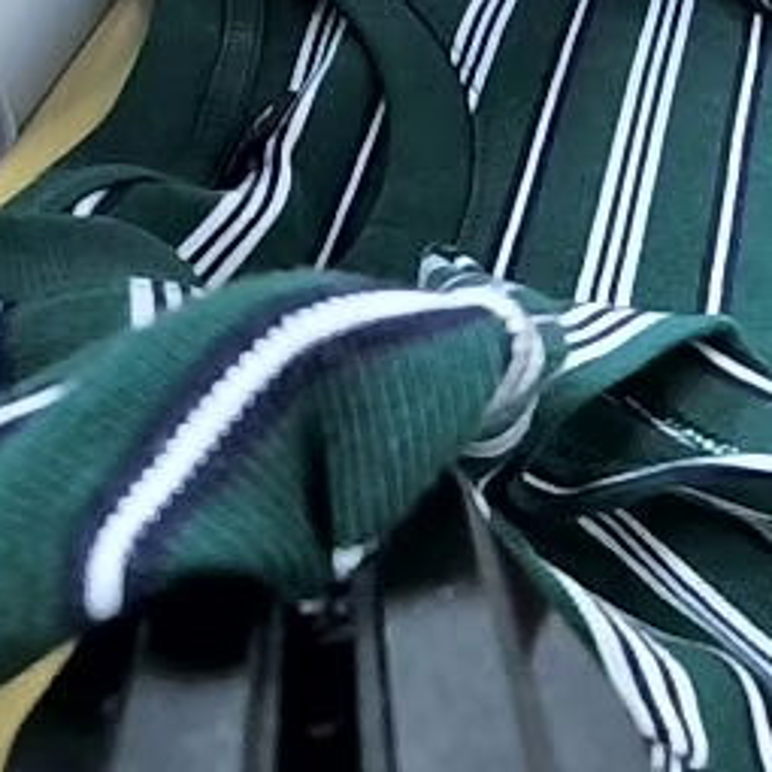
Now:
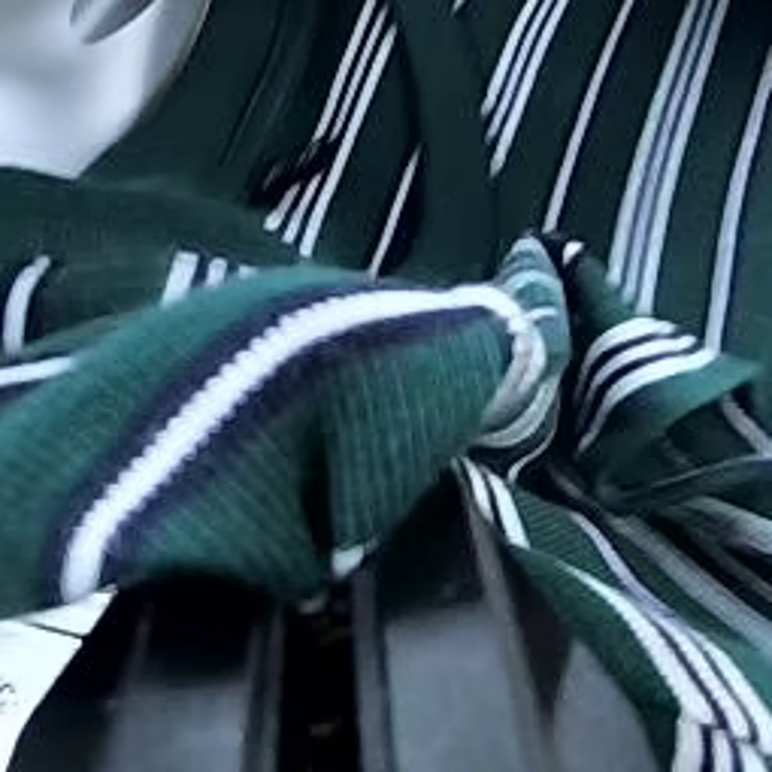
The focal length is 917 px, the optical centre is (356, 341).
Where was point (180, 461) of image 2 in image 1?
moved
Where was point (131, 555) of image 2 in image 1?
on the gripper
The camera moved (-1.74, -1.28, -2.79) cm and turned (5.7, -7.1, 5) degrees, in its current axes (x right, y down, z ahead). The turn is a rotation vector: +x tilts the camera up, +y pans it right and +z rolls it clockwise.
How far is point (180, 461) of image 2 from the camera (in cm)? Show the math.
In image 1: it moved, so can't triangulate
Depth by eye ≈ 6.3 cm
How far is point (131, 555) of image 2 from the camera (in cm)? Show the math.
In image 1: it moves with the camera, so can't triangulate
Depth by eye ≈ 6.2 cm
